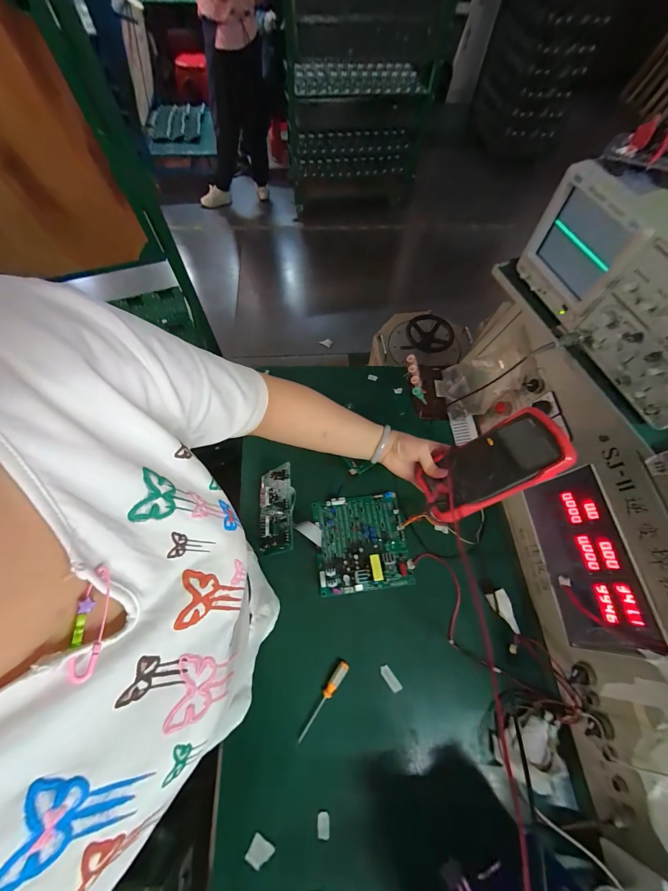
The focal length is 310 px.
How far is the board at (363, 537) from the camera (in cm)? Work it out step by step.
Opposite edges: (358, 496), (368, 591)
Real size across the view: about 18.3 cm
Size in the image = sqrt((368 - 358)^2 + (591 - 496)^2) = 96 px
Depth = focal length * real size / size in the image = 310 * 18.3 / 96 = 59.1 cm
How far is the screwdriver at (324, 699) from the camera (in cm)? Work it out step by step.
Opposite edges: (346, 662), (298, 743)
Real size across the view: about 15.3 cm
Size in the image = sqrt((346 - 298)^2 + (743 - 662)^2) = 94 px
Depth = focal length * real size / size in the image = 310 * 15.3 / 94 = 50.5 cm
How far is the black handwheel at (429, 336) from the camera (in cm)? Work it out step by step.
Opposite edges: (405, 333), (454, 333)
Real size across the view: about 16.5 cm
Size in the image = 454 - 405 = 49 px
Depth = focal length * real size / size in the image = 310 * 16.5 / 49 = 104.4 cm
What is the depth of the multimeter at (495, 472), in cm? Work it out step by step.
Opposite edges: (427, 504), (567, 433)
Real size across the view: about 22.2 cm
Size in the image = sqrt((567 - 427)^2 + (504 - 433)^2) = 157 px
Depth = focal length * real size / size in the image = 310 * 22.2 / 157 = 43.8 cm
